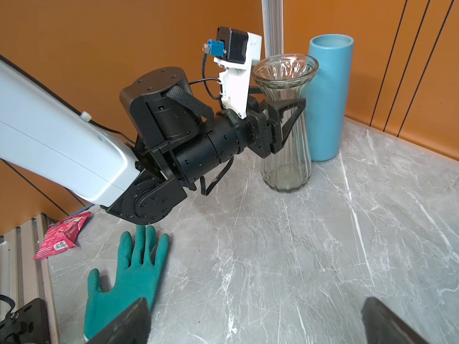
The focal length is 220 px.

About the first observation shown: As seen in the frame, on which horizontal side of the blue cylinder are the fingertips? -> left
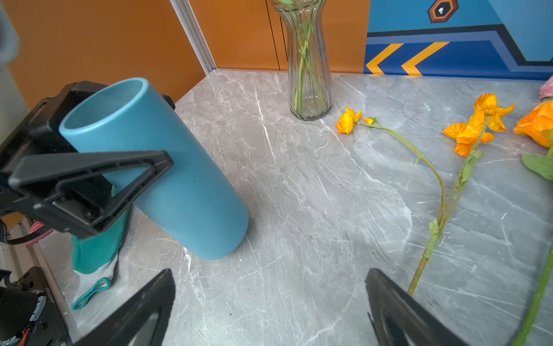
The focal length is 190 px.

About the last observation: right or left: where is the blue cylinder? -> left
